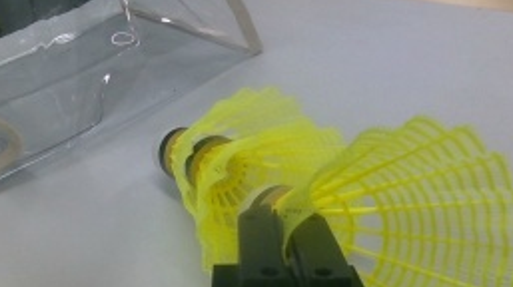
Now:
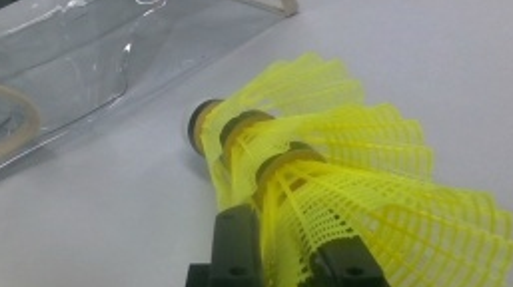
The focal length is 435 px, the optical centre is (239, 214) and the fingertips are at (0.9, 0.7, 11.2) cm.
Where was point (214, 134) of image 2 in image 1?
[182, 158]
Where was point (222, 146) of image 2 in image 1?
[188, 168]
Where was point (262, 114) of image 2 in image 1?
[221, 139]
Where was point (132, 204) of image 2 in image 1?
[105, 220]
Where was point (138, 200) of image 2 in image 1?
[111, 216]
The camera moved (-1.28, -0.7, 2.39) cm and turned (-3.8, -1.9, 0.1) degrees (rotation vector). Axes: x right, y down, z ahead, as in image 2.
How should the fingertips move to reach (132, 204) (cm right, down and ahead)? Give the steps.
Match in image 1: (105, 220)
Lens distortion: small
Corrected for the turn = (105, 220) rotated by (3.8, 1.9, -0.1) degrees = (120, 191)
Parallax in y = 191 − 204 = -13 px
Pixels from centre = 191 − 214 = -23 px
Depth = (focal length × move down − pixels from centre × move ahead) ÷ parallax = (435 × (-0.7) − (-23) × 2.39) ÷ (-13) = (-304.5 − (-54.97)) ÷ (-13) = -249.53 ÷ (-13) = 19.2 cm
Right of the camera = (x − centre x) × depth ÷ focal length = (132 − 239) × 19.2 ÷ 435 = -4.7 cm
Down from the camera = (y − centre y) × depth ÷ focal length = (204 − 214) × 19.2 ÷ 435 = -0.4 cm
From the fingertips = (right, down, depth) − fingertips = (-4.7, -0.4, 19.2) − (0.9, 0.7, 11.2) = (-5.6, -1.1, 8.0) cm
Between the fingers? no
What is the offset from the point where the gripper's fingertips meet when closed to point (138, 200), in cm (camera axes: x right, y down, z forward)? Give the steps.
Match in image 1: (111, 216)
Lens distortion: small
Corrected for the turn = (111, 216) rotated by (3.8, 1.9, -0.1) degrees = (126, 187)
Parallax in y = 187 − 200 = -13 px
Pixels from centre = 187 − 214 = -27 px
Depth = (focal length × move down − pixels from centre × move ahead) ÷ parallax = (435 × (-0.7) − (-27) × 2.39) ÷ (-13) = (-304.5 − (-64.53)) ÷ (-13) = -239.97 ÷ (-13) = 18.5 cm
Right of the camera = (x − centre x) × depth ÷ focal length = (138 − 239) × 18.5 ÷ 435 = -4.3 cm
Down from the camera = (y − centre y) × depth ÷ focal length = (200 − 214) × 18.5 ÷ 435 = -0.6 cm
From the fingertips = (right, down, depth) − fingertips = (-4.3, -0.6, 18.5) − (0.9, 0.7, 11.2) = (-5.2, -1.3, 7.3) cm
Between the fingers? no
